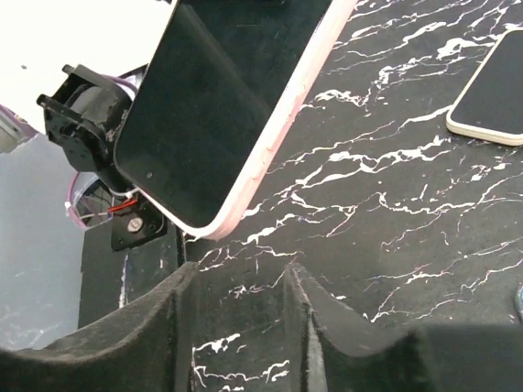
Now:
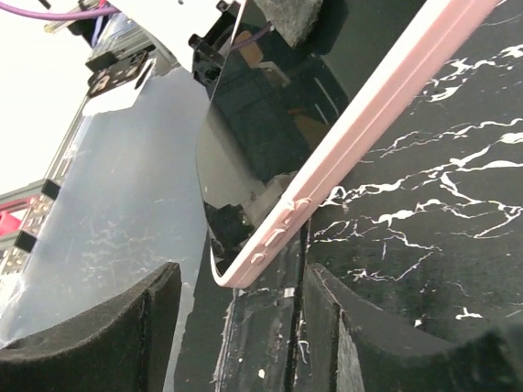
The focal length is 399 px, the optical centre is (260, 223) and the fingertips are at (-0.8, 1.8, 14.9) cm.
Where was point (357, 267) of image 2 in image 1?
[236, 285]
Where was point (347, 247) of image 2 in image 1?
[224, 271]
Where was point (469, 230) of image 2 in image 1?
[321, 231]
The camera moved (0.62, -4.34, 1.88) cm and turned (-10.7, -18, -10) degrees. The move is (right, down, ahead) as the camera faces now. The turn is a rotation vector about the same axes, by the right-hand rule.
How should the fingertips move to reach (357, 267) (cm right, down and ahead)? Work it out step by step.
Same point in image 1: (236, 285)
Lens distortion: small
With the camera's turn undone = (236, 285) rotated by (10.7, 18, 10) degrees = (359, 216)
Parallax in y = 216 − 267 = -51 px
Pixels from centre = 216 − 223 = -7 px
Depth = (focal length × move down − pixels from centre × move ahead) ÷ parallax = (399 × (-4.34) − (-7) × 1.88) ÷ (-51) = (-1731.66 − (-13.16)) ÷ (-51) = -1718.5 ÷ (-51) = 33.7 cm
Right of the camera = (x − centre x) × depth ÷ focal length = (357 − 260) × 33.7 ÷ 399 = 8.2 cm
Down from the camera = (y − centre y) × depth ÷ focal length = (267 − 223) × 33.7 ÷ 399 = 3.7 cm
From the fingertips = (right, down, depth) − fingertips = (8.2, 3.7, 33.7) − (-0.8, 1.8, 14.9) = (9.0, 1.9, 18.8) cm
Between the fingers? no
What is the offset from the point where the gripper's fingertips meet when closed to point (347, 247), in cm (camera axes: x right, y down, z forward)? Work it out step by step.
Same point in image 1: (224, 271)
Lens distortion: small
With the camera's turn undone = (224, 271) rotated by (10.7, 18, 10) degrees = (349, 200)
Parallax in y = 200 − 247 = -47 px
Pixels from centre = 200 − 223 = -23 px
Depth = (focal length × move down − pixels from centre × move ahead) ÷ parallax = (399 × (-4.34) − (-23) × 1.88) ÷ (-47) = (-1731.66 − (-43.24)) ÷ (-47) = -1688.42 ÷ (-47) = 35.9 cm
Right of the camera = (x − centre x) × depth ÷ focal length = (347 − 260) × 35.9 ÷ 399 = 7.8 cm
Down from the camera = (y − centre y) × depth ÷ focal length = (247 − 223) × 35.9 ÷ 399 = 2.2 cm
From the fingertips = (right, down, depth) − fingertips = (7.8, 2.2, 35.9) − (-0.8, 1.8, 14.9) = (8.6, 0.4, 21.0) cm
Between the fingers? no
